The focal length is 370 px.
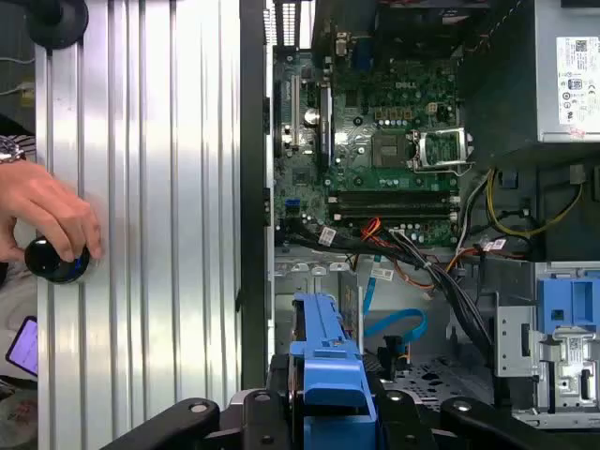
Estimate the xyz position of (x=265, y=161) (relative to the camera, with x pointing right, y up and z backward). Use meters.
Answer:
(-0.026, 0.056, -0.309)

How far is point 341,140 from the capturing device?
1.526ft

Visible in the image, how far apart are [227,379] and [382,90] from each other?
0.418 metres

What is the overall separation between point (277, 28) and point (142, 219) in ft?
0.938

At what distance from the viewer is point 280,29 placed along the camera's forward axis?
421mm

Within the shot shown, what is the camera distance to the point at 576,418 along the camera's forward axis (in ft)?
1.037

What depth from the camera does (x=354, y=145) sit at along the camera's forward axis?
18.30 inches

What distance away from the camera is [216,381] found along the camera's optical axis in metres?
0.478

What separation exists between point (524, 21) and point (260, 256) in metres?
0.328

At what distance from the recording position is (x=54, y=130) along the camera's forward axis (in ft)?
1.568

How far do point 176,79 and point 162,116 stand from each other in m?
0.052

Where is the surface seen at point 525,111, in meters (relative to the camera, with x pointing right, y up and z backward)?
(0.212, 0.110, -0.344)

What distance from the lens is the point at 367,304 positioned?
0.419 meters

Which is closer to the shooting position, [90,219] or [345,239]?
[345,239]

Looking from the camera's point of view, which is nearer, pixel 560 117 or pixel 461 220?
pixel 560 117

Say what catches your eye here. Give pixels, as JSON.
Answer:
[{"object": "blue cable", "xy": [418, 324]}]

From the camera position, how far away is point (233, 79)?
48.6 cm

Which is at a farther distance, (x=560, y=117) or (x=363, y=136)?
(x=363, y=136)
